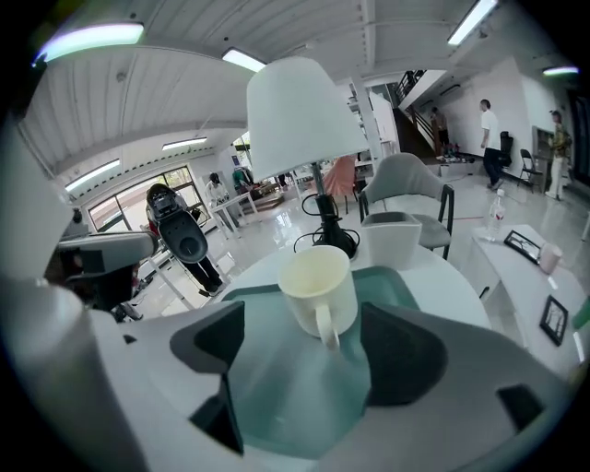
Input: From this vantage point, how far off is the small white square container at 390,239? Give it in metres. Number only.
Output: 0.19
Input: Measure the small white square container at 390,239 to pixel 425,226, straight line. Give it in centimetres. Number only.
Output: 75
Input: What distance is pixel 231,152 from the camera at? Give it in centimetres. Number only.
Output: 453
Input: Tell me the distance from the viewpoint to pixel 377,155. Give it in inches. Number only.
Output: 100
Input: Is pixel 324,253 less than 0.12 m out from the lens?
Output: nope
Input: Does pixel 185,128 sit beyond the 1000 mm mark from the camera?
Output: yep
